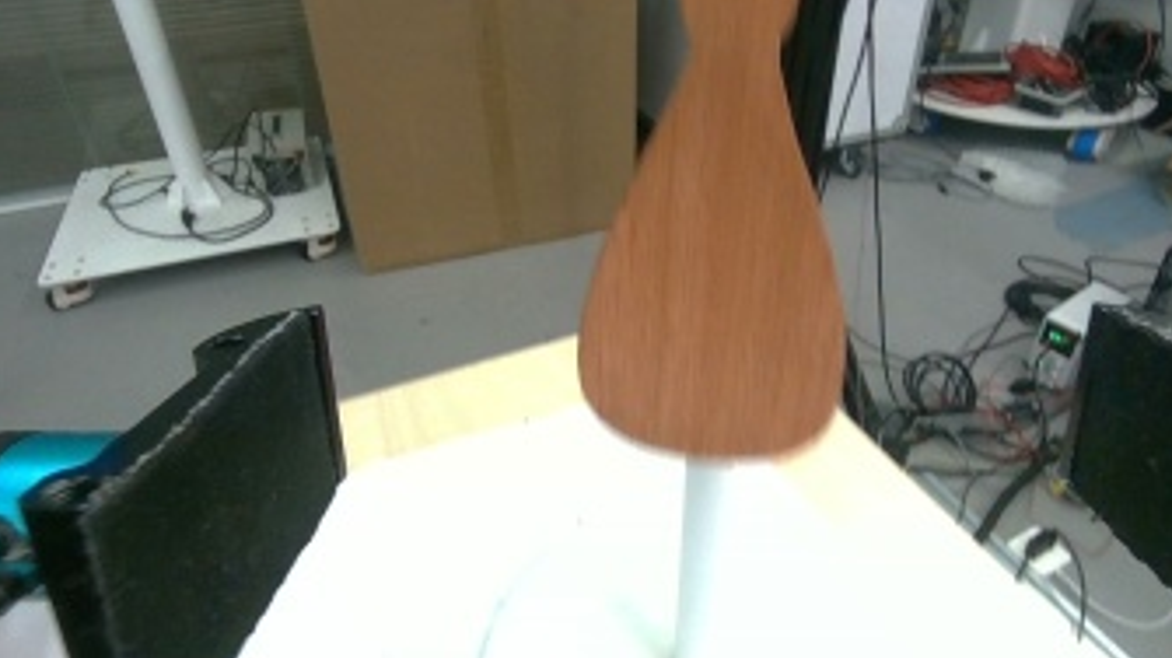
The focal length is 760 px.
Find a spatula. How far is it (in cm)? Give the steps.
Location: (715, 323)
Edges: (596, 280), (834, 280)
Apparent size = 834 - 596 = 238 px
Physical size ≈ 6.6 cm
Distance = focal length * physical size / apparent size = 760 * 6.6 / 238 = 21.1 cm
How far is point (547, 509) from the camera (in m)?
0.475
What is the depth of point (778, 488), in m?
0.487
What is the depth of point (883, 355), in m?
1.614
